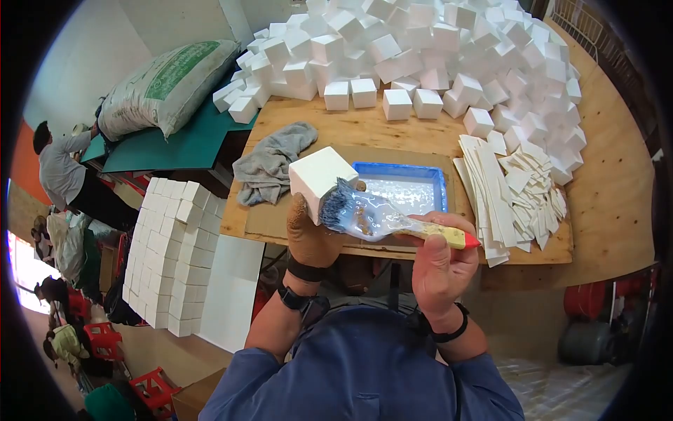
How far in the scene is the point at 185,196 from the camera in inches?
23.93

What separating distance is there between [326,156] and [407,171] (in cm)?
23.3

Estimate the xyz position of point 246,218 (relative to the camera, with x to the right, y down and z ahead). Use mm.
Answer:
(-234, 17, 507)

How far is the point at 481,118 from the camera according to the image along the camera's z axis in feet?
1.57

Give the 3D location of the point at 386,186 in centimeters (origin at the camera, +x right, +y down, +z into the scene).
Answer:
(10.3, -5.6, 46.9)

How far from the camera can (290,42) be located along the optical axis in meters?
0.51

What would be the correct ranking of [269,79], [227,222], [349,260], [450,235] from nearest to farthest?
1. [450,235]
2. [227,222]
3. [269,79]
4. [349,260]

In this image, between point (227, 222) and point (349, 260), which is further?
point (349, 260)

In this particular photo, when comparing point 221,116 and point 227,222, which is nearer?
point 227,222

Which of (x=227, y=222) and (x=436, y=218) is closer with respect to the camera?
(x=436, y=218)

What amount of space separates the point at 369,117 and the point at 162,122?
0.68 meters

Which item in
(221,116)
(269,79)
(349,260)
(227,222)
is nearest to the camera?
(227,222)

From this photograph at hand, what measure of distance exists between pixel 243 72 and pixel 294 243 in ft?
2.31

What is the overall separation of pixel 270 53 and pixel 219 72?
0.38 metres

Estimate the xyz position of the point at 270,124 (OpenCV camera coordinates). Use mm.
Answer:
(-211, -265, 600)

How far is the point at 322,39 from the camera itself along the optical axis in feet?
1.45

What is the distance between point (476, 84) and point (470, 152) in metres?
0.22

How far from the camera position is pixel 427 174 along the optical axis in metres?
0.45

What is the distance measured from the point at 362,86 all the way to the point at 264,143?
31.9 cm

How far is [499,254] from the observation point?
1.255 ft

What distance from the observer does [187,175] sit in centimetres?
87.2

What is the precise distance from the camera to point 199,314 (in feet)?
2.13

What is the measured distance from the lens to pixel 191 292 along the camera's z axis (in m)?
0.61
